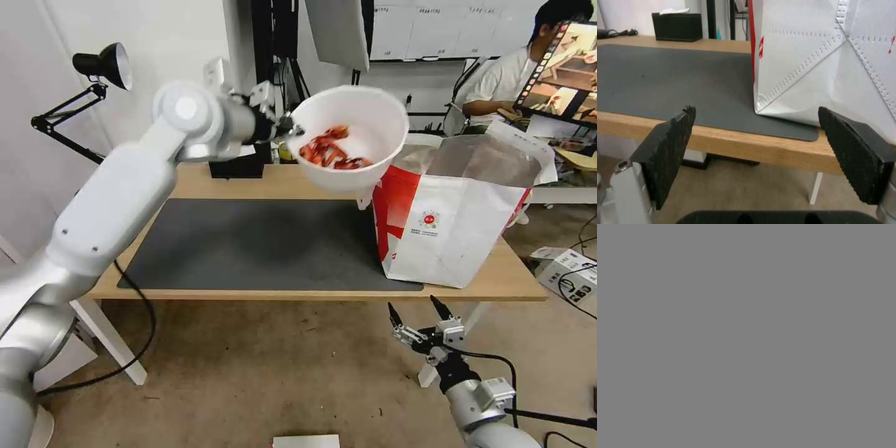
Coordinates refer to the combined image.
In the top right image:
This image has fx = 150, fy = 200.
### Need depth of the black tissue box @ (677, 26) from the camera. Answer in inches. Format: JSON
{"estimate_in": 28.9}

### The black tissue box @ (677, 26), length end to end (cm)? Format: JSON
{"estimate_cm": 23.1}

